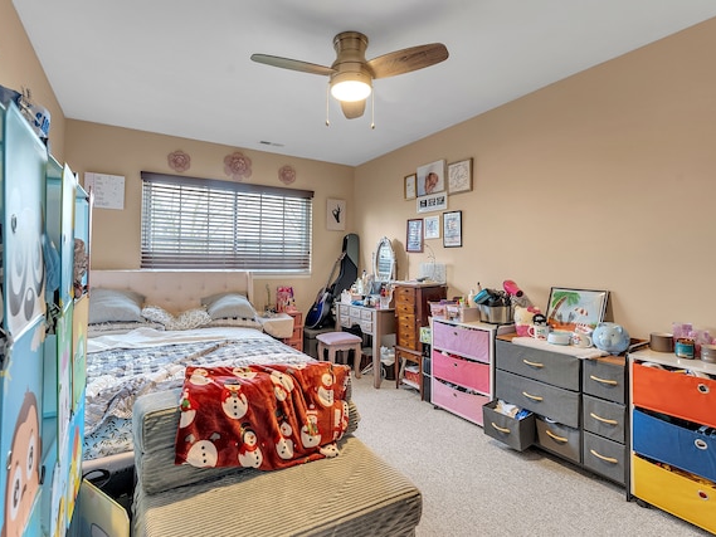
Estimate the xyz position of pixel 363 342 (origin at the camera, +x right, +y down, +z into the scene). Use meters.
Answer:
(0.05, 0.90, 4.59)

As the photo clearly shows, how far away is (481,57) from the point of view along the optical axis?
2.51 m

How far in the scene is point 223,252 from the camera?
4.48 meters

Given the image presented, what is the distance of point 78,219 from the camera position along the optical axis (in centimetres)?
125

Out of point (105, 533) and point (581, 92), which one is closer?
point (105, 533)

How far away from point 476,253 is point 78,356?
3.09m

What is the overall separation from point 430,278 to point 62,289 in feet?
11.0

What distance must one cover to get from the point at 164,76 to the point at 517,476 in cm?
362

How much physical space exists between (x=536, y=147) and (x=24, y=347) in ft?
10.8

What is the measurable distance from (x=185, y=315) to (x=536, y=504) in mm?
3244

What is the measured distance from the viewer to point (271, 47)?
2.40 meters

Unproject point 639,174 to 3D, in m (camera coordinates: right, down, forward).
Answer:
(1.78, -0.60, 2.46)

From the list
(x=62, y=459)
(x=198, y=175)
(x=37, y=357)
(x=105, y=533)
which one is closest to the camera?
(x=37, y=357)

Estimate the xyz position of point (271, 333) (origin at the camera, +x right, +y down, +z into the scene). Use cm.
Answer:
(-92, 69, 397)

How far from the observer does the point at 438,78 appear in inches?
110

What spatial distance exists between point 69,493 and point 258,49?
2479 mm

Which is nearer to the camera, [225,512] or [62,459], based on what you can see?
[62,459]

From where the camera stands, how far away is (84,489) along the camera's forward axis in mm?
1345

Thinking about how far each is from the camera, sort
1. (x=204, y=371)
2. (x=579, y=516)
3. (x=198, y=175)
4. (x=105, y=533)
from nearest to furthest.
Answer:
1. (x=105, y=533)
2. (x=204, y=371)
3. (x=579, y=516)
4. (x=198, y=175)

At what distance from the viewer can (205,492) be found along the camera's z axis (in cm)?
139

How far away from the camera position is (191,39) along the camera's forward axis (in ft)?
7.49

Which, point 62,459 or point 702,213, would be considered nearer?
point 62,459

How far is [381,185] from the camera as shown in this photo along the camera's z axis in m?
4.71
